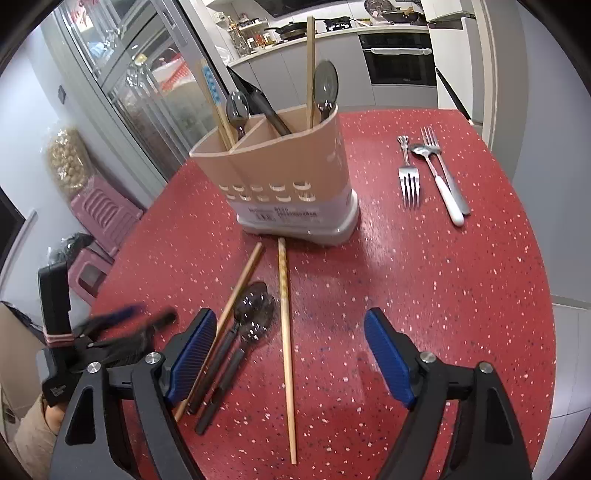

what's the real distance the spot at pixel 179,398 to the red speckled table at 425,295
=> 7.8 inches.
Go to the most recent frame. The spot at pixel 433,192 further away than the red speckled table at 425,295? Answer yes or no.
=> Yes.
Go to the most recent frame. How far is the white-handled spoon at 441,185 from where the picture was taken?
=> 8.9 inches.
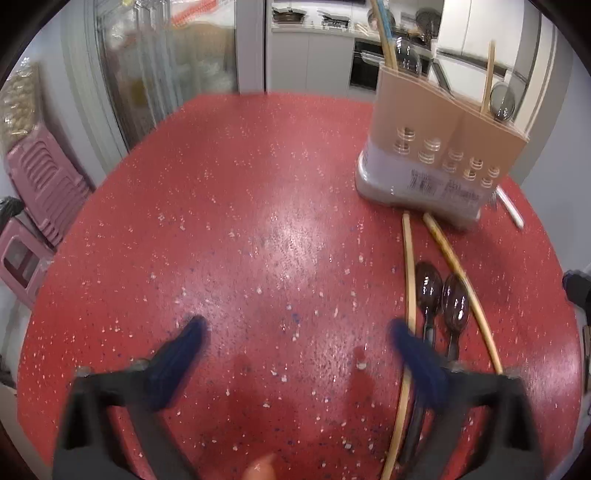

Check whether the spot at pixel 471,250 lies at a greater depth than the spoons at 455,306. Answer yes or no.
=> Yes.
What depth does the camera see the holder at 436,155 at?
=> 7.0 inches.
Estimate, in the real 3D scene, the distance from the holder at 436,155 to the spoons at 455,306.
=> 5.6 inches.
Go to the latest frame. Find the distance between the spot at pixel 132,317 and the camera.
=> 6.3 inches.
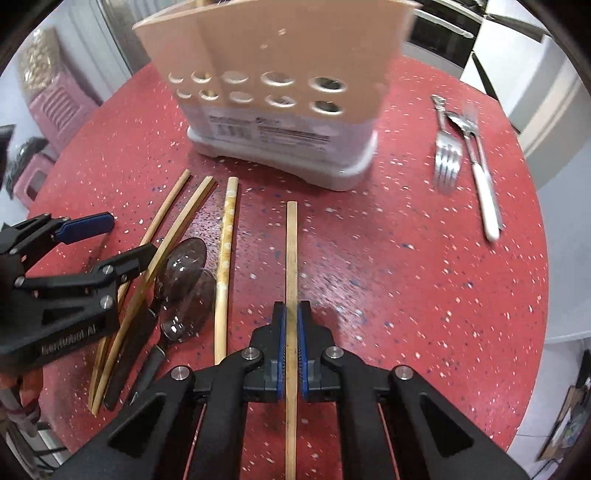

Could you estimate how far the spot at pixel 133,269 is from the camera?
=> 4.7 inches.
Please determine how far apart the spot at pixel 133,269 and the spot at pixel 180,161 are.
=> 4.3 inches.
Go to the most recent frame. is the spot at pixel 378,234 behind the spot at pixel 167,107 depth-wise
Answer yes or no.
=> No.
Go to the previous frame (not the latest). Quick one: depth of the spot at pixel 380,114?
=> 6.4 inches.
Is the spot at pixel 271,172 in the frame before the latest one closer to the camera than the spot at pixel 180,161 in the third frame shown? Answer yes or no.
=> No.
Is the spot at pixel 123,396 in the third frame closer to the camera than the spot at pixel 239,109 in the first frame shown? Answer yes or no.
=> Yes.
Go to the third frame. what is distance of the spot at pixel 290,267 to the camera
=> 5.4 inches.
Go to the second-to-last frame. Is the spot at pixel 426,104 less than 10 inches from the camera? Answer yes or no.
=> Yes.
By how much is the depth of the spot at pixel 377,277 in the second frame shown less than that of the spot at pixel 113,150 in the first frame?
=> 24.0 inches.
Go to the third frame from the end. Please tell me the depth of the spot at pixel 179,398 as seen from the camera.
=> 2.5 inches.
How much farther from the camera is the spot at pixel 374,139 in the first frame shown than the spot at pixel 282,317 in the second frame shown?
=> 6.8 inches.
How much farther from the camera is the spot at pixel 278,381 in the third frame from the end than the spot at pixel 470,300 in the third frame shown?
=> 2.1 inches.
